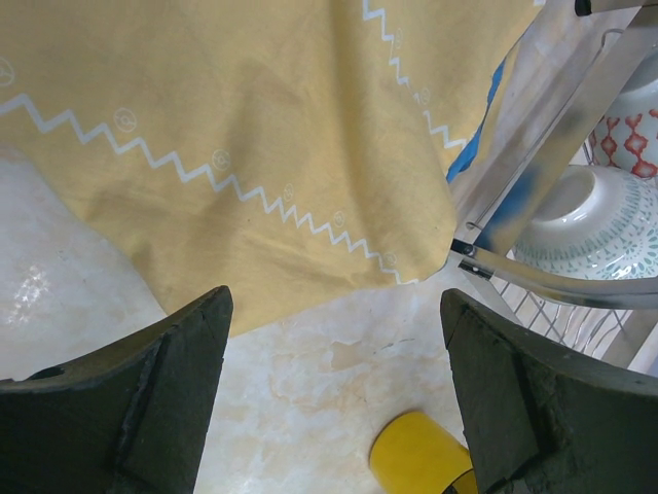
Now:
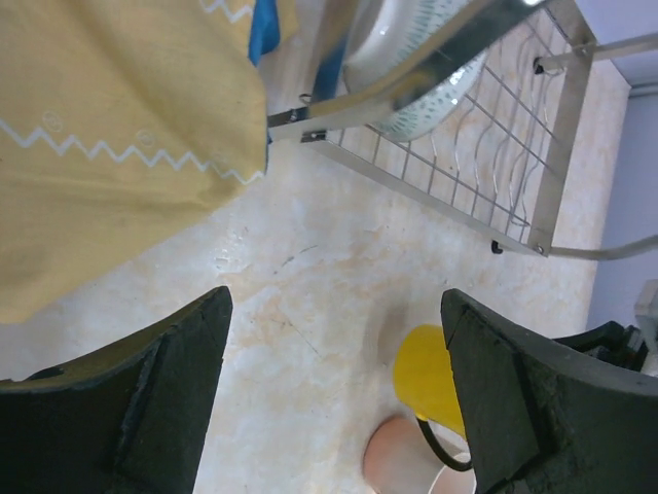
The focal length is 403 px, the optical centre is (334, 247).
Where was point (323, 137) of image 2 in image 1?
[485, 276]
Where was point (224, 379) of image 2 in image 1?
[296, 431]
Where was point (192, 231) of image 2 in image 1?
[332, 300]
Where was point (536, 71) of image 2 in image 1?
hidden
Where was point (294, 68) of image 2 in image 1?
[464, 187]
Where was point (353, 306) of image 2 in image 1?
[416, 398]
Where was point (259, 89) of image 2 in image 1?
[454, 220]
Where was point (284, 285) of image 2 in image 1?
[375, 365]
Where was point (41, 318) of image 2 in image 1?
hidden
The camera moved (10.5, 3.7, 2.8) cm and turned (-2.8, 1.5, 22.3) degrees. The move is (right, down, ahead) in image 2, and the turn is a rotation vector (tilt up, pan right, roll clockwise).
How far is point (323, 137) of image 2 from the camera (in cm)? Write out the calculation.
In image 1: (485, 276)
Lens distortion: small
With the camera's turn undone = (485, 276) rotated by (2.8, -1.5, -22.3) degrees = (469, 200)
Disparity in x = 469 - 323 = 146 px
Pixels from centre = 469 - 334 = 135 px
Depth = (focal length * move right - pixels from centre * move ahead) / disparity = (403 * 10.5 - 135 * 2.8) / 146 = (4231.5 - 378) / 146 = 3853.5 / 146 = 26.4 cm
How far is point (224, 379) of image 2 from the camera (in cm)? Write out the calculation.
In image 1: (296, 431)
Lens distortion: small
With the camera's turn undone = (296, 431) rotated by (2.8, -1.5, -22.3) degrees = (354, 411)
Disparity in x = 354 - 224 = 130 px
Pixels from centre = 354 - 334 = 20 px
Depth = (focal length * move right - pixels from centre * move ahead) / disparity = (403 * 10.5 - 20 * 2.8) / 130 = (4231.5 - 56) / 130 = 4175.5 / 130 = 32.1 cm
